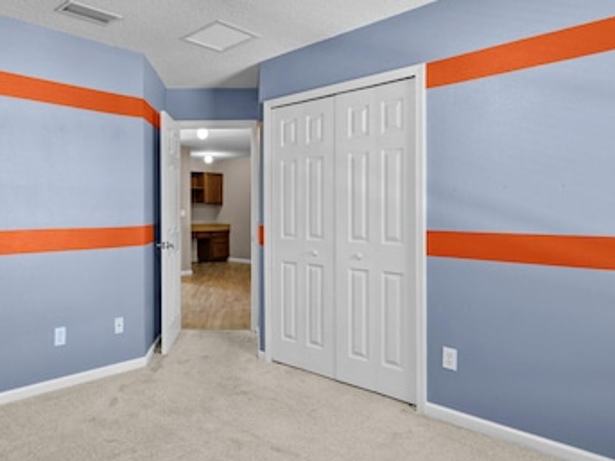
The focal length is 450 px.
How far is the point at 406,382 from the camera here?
3197mm

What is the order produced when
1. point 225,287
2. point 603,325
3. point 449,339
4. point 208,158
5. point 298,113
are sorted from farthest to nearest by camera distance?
point 208,158
point 225,287
point 298,113
point 449,339
point 603,325

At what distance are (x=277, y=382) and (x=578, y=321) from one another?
6.24 ft

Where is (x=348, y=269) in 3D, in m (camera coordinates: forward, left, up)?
(3.44, -0.26, -0.28)

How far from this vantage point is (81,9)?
2.64 m

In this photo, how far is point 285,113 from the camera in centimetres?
371

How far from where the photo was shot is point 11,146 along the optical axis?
8.96ft

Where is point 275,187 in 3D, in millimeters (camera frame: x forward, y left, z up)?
(3807, 308, 374)

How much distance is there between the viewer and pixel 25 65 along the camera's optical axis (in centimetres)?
277

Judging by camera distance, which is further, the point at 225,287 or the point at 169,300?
the point at 225,287

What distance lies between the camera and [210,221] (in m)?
10.3

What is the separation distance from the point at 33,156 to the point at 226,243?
7070 millimetres

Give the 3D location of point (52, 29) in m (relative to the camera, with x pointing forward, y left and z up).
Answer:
(2.91, 1.84, 1.46)

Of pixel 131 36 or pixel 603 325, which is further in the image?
pixel 131 36

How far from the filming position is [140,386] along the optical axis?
3.15 metres

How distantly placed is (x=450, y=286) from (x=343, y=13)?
188 centimetres

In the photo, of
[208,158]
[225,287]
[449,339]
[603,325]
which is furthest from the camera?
[208,158]

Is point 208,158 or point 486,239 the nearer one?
point 486,239

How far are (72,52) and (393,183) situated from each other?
2.51 m

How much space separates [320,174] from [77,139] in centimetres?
186

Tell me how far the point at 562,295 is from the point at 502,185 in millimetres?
641

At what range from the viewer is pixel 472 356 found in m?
2.92

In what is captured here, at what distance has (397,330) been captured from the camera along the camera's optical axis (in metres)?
3.23
